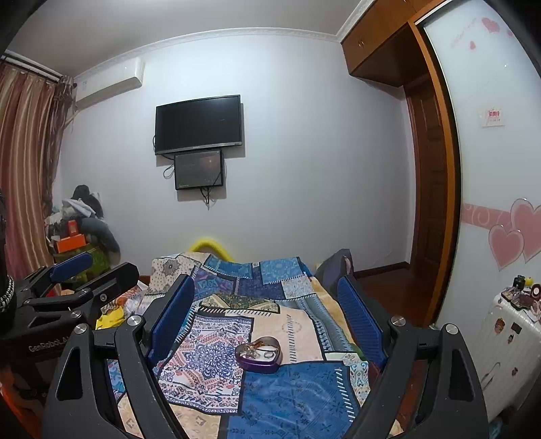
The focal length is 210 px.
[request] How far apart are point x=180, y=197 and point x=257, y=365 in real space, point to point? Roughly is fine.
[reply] 5 feet
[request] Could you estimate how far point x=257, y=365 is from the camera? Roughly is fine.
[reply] 1 foot
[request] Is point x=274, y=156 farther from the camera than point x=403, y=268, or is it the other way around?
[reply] Point x=403, y=268
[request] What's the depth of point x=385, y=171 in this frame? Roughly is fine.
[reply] 6 feet
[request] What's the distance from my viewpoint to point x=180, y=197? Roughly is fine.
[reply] 5 feet
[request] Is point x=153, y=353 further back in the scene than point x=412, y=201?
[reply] No
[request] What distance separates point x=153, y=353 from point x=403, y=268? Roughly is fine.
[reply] 8 feet
